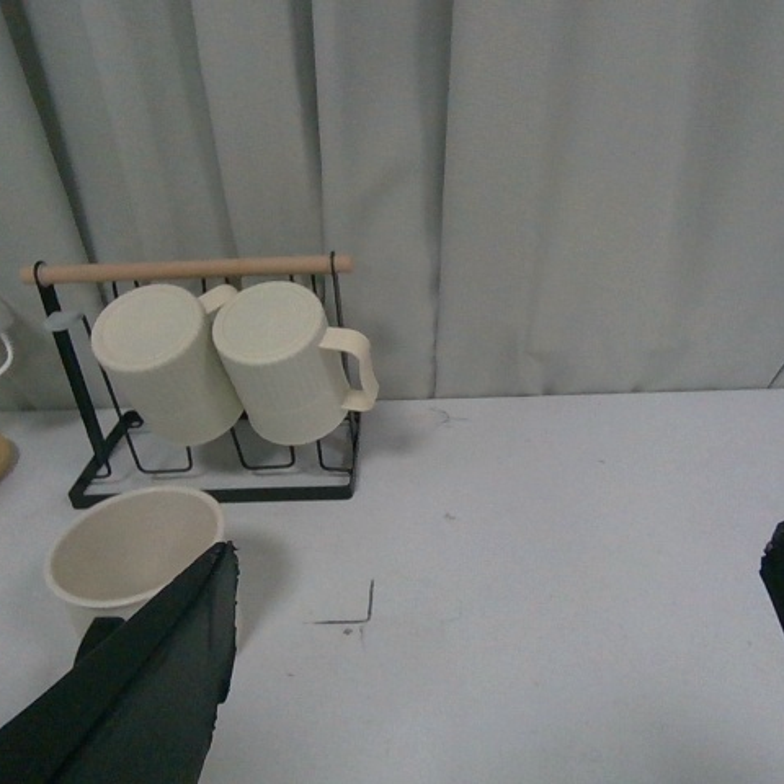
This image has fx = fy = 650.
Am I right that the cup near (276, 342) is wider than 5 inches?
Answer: no
